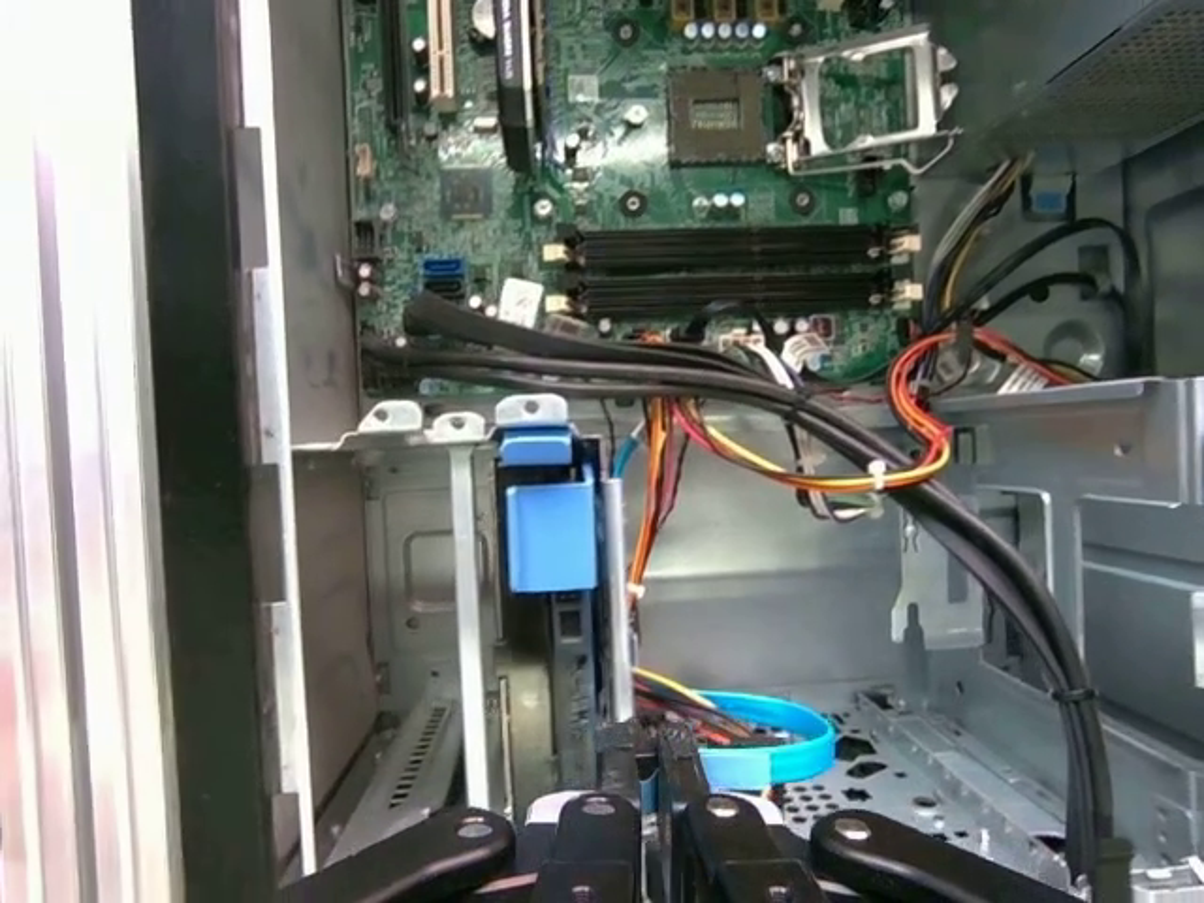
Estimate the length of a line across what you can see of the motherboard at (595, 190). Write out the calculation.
Actual size ≈ 24.3 cm
Opposite edges: (352, 190), (909, 190)
Apparent size = 909 − 352 = 557 px
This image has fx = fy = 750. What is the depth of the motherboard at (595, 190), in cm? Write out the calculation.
Distance = focal length × actual size / apparent size = 750 × 24.3 / 557 = 32.7 cm
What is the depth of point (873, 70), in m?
0.325
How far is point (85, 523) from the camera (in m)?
0.329
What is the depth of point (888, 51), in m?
0.321
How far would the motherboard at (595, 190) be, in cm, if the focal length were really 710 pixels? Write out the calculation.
Distance = focal length × actual size / apparent size = 710 × 24.3 / 557 = 31.0 cm
